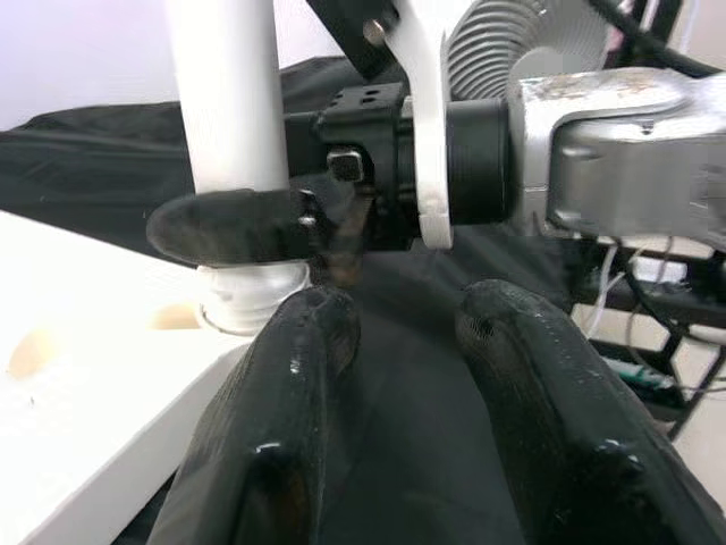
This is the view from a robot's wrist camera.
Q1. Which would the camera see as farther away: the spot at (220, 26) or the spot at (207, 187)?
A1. spot at (207, 187)

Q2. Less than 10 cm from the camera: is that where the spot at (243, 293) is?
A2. nope

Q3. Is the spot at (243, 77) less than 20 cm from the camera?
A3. yep

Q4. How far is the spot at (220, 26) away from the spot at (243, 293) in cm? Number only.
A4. 8.8

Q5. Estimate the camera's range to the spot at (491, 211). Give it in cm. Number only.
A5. 16.3

